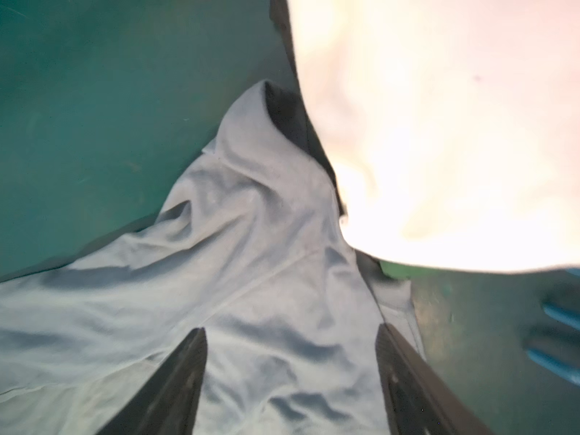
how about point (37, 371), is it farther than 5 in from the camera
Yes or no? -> Yes.
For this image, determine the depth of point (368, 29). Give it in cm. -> 9.1
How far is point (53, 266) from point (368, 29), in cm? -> 34.3
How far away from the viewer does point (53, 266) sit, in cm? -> 25.2
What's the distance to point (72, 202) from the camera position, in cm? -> 23.5
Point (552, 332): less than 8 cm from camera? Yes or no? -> No.
